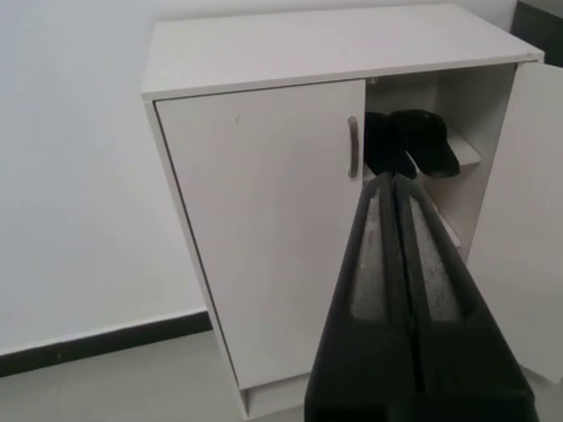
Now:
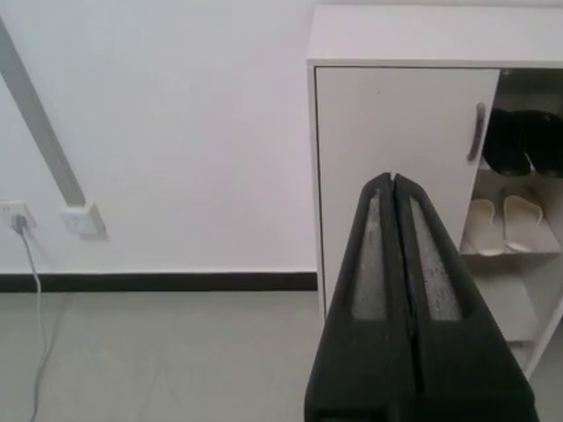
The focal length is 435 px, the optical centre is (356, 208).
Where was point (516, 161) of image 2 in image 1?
[401, 167]
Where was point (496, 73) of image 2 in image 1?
[362, 83]
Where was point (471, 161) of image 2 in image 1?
[353, 177]
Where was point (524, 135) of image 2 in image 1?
[405, 137]
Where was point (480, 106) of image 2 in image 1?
[352, 120]
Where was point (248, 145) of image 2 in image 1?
[108, 188]
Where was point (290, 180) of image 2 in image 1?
[168, 217]
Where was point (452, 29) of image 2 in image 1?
[311, 39]
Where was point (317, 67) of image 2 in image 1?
[156, 101]
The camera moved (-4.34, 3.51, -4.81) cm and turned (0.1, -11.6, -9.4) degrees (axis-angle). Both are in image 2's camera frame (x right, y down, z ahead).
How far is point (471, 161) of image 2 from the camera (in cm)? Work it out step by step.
Same point in image 1: (353, 177)
Lens distortion: small
Without the rotation = (353, 177) rotated by (-0.1, 11.6, 9.4) degrees = (447, 184)
Disparity in x = 447 - 471 = -24 px
Pixels from centre = 447 - 356 = 91 px
Depth = (focal length × move right - pixels from centre × move ahead) / disparity = (435 × (-4.34) - 91 × (-4.81)) / (-24) = (-1887.9 - (-437.71)) / (-24) = -1450.19 / (-24) = 60.4 cm
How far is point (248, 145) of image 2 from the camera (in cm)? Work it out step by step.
Same point in image 1: (108, 188)
Lens distortion: small
Without the rotation = (108, 188) rotated by (-0.1, 11.6, 9.4) degrees = (219, 160)
Disparity in x = 219 - 248 = -29 px
Pixels from centre = 219 - 356 = -137 px
Depth = (focal length × move right - pixels from centre × move ahead) / disparity = (435 × (-4.34) - (-137) × (-4.81)) / (-29) = (-1887.9 - 658.97) / (-29) = -2546.87 / (-29) = 87.8 cm
